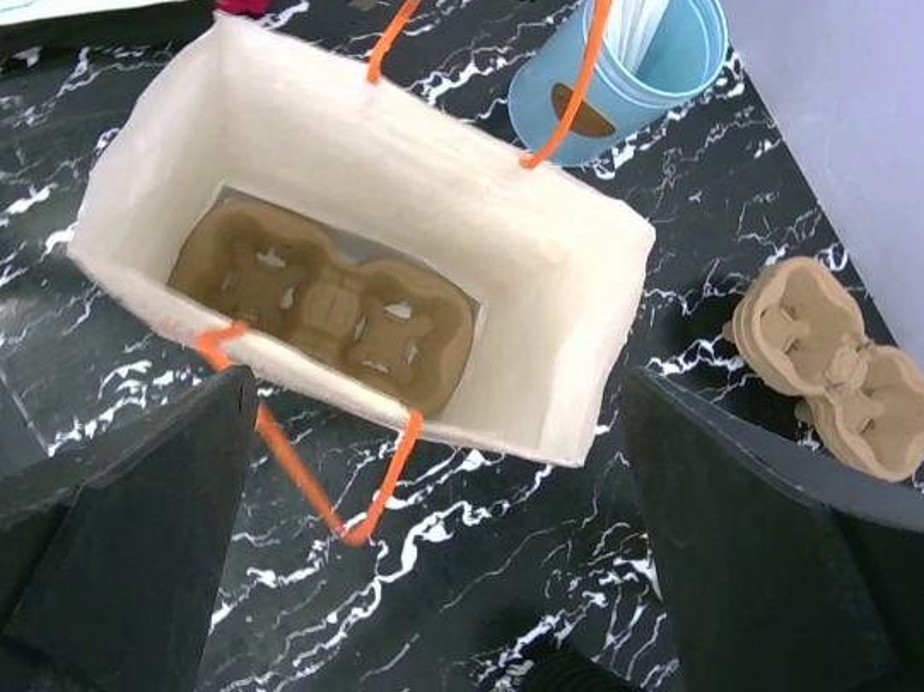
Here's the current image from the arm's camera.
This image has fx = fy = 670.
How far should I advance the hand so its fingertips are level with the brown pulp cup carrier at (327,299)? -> 22.3 centimetres
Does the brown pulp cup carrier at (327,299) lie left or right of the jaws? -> left
